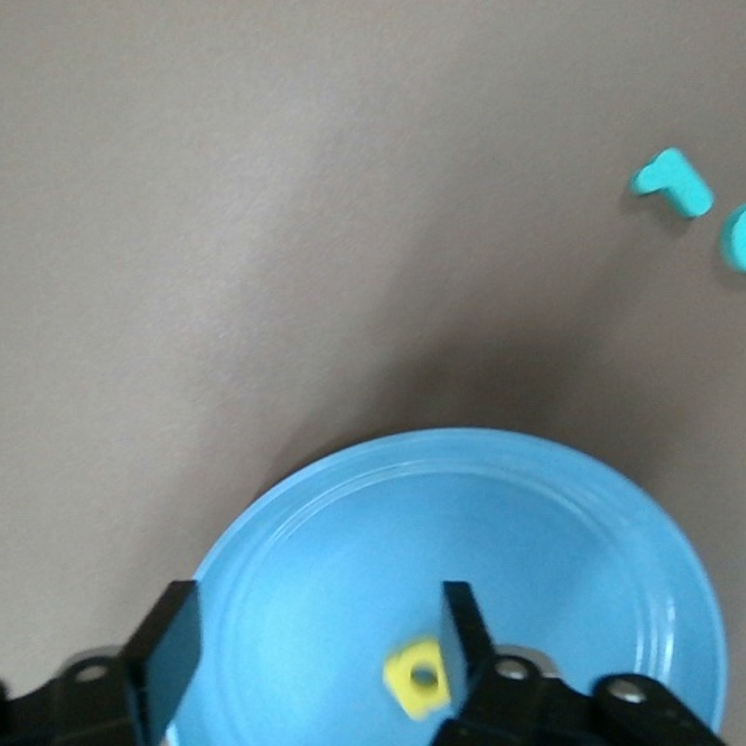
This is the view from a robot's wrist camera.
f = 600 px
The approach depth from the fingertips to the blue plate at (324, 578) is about 5.5 cm.
